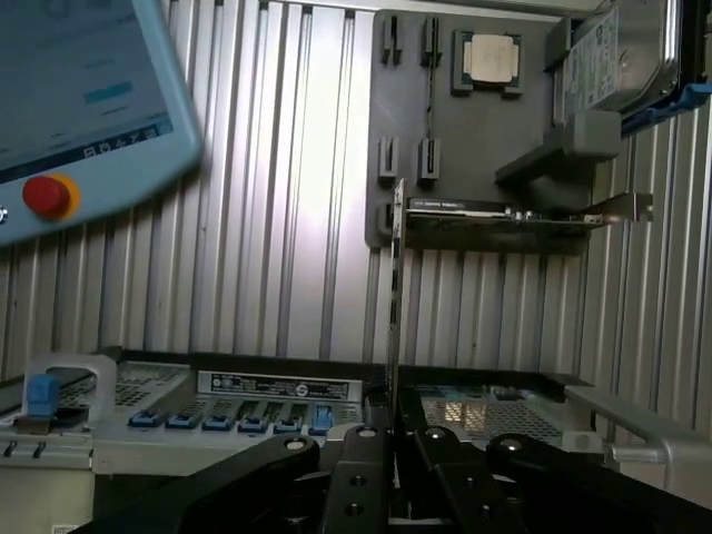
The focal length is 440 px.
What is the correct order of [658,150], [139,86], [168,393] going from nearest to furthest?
1. [168,393]
2. [139,86]
3. [658,150]

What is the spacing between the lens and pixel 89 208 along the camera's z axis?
349mm

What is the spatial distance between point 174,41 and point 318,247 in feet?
0.743

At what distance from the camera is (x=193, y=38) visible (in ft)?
1.283

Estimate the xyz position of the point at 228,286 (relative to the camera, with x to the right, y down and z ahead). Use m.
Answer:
(-0.113, 0.013, 0.391)

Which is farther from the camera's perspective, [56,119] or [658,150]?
[658,150]

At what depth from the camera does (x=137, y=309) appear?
0.386 m

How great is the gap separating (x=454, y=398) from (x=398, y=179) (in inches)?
7.58

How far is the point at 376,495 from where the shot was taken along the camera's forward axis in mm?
81

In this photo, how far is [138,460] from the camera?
0.226 metres

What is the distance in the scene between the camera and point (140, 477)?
266 mm

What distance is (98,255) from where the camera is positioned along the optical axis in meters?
0.384

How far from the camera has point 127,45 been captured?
350mm

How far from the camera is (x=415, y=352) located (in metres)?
0.401

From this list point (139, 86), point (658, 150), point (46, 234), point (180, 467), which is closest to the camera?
point (180, 467)

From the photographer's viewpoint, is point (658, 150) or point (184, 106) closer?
point (184, 106)

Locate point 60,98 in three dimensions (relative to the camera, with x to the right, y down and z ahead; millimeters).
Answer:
(-240, -141, 352)

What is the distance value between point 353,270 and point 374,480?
315 millimetres

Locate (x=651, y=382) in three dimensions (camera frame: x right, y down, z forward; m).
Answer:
(0.281, 0.105, 0.411)

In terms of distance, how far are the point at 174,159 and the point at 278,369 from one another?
0.196m

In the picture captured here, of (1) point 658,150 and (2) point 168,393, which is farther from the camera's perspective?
(1) point 658,150

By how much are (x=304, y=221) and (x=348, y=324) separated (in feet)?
0.331

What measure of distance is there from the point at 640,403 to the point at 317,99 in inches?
16.30
